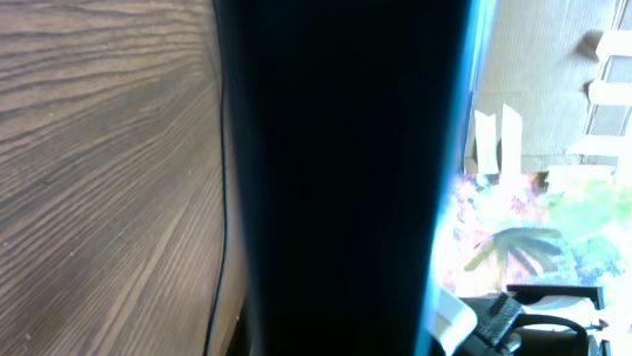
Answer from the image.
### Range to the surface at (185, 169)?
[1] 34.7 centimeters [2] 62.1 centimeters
[1] 34.7 centimeters

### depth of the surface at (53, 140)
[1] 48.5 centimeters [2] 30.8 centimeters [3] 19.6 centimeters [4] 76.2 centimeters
[3] 19.6 centimeters

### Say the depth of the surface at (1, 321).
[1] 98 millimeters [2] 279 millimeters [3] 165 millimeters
[3] 165 millimeters

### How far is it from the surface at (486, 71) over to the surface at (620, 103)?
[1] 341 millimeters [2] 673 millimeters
[1] 341 millimeters

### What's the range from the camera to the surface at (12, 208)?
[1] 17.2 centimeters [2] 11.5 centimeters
[1] 17.2 centimeters

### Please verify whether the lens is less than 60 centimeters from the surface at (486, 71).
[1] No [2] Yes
[1] No

